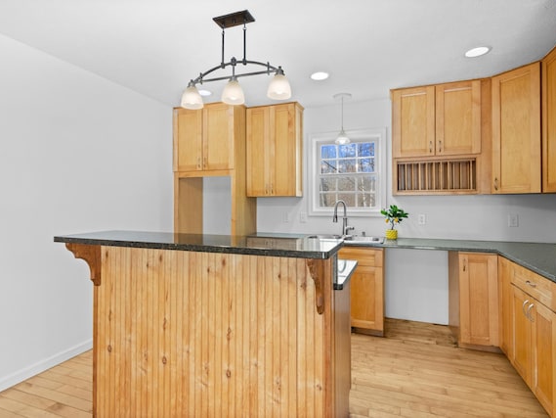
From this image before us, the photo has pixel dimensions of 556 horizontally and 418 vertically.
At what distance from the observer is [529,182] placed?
293 cm

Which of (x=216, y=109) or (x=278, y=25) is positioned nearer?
(x=278, y=25)

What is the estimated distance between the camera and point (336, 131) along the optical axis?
4016mm

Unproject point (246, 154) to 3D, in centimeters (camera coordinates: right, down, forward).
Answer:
(-38, -67, 407)

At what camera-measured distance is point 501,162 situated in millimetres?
3097

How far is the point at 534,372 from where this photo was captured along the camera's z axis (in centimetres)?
218

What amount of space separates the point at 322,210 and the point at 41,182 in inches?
113

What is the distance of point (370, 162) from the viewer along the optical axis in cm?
394

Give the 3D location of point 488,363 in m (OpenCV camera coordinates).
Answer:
(1.73, 1.28, 2.79)

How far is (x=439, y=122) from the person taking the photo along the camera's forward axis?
3.34 metres

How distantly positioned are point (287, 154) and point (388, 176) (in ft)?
3.87

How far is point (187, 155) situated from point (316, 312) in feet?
10.0

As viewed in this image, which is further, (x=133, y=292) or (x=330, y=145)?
(x=330, y=145)

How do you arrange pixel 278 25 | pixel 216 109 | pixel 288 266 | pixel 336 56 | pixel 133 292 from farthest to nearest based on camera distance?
pixel 216 109, pixel 336 56, pixel 278 25, pixel 133 292, pixel 288 266

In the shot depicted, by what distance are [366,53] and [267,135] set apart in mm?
1589

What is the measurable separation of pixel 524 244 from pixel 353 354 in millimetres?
1961

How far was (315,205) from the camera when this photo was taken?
13.6 feet

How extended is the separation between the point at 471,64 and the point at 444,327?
2.59m

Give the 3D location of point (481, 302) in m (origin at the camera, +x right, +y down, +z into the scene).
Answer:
(1.78, 0.82, 2.95)

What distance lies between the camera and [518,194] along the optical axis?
3.23 m

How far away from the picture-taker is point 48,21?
7.19 feet

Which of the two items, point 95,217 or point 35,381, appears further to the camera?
point 95,217

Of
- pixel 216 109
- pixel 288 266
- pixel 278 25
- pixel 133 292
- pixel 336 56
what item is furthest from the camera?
pixel 216 109
